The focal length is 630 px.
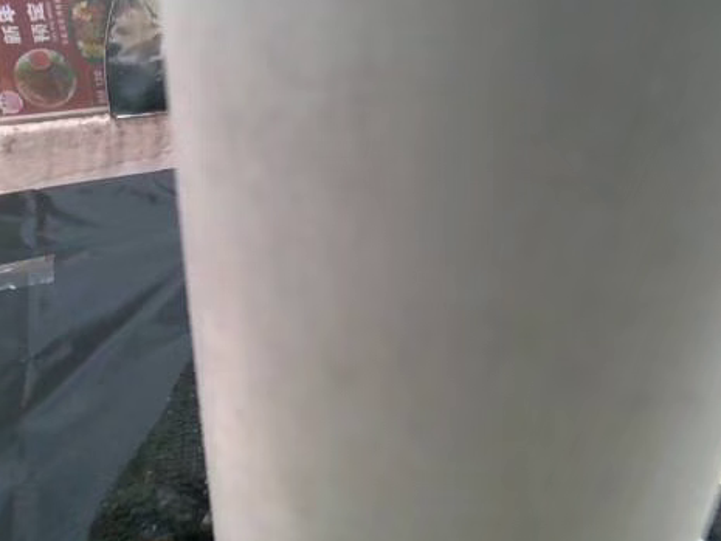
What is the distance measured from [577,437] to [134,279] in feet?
1.52

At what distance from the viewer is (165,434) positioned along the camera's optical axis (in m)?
0.07

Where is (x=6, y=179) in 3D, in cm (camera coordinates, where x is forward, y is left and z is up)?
(91.9, 54.1, 14.0)

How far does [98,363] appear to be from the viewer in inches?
14.98

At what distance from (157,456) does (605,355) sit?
49 mm

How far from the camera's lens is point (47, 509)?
0.28 m

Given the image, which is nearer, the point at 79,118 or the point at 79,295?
the point at 79,295

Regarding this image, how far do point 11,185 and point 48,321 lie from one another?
2.022 ft

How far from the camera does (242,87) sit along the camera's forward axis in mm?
49

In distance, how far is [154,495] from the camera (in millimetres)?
67

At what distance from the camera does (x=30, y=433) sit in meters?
0.33

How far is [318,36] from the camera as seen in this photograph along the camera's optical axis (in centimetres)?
4.5

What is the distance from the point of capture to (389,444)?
0.175 ft

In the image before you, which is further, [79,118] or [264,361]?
[79,118]

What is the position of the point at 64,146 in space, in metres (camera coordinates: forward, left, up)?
(0.933, 0.457, 0.192)

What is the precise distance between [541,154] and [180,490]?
52 mm

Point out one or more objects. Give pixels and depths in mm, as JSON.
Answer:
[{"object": "leg", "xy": [472, 286], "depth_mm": 48}]

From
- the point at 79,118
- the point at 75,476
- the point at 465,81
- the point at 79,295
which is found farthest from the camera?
the point at 79,118
